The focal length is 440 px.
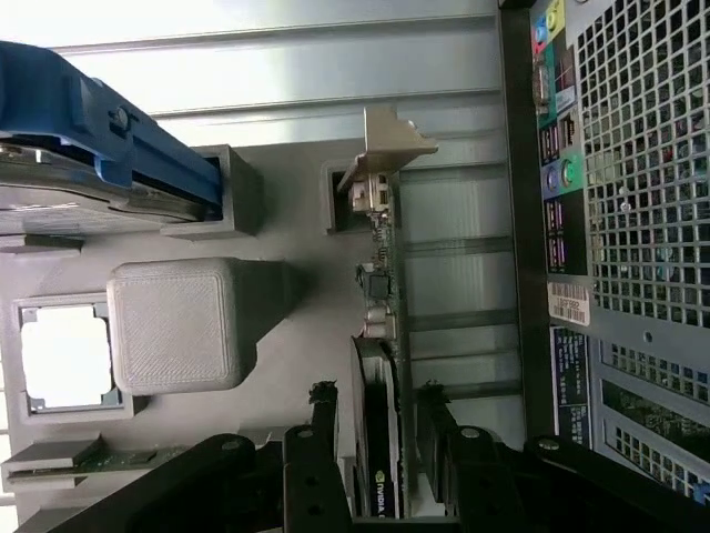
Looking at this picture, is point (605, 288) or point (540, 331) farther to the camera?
point (540, 331)

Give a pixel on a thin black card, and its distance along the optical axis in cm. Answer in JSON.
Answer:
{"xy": [377, 333], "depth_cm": 16.6}

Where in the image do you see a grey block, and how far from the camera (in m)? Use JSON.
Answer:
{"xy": [172, 328], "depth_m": 0.091}

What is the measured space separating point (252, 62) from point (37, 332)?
178 millimetres

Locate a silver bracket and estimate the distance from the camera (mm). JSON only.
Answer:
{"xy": [388, 139], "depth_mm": 111}

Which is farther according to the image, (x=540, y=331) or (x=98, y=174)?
(x=540, y=331)

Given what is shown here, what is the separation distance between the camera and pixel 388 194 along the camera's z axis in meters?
0.154

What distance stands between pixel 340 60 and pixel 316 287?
123 millimetres

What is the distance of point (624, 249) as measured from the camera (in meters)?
0.160

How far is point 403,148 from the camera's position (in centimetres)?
11.2

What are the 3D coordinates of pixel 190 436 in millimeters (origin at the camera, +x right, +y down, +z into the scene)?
(-88, 89, 233)

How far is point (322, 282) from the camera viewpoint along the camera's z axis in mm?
233

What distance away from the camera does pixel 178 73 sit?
23.6 centimetres

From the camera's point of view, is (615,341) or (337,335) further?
(337,335)

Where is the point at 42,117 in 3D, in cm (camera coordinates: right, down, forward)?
(-5.7, -2.8, 7.9)

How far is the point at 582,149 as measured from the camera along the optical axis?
0.179m

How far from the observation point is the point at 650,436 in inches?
6.83

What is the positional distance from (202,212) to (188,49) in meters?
0.111

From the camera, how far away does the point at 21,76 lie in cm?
7.6

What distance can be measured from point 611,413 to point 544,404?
0.100 feet

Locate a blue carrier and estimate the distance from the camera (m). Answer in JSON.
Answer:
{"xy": [100, 144], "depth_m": 0.096}
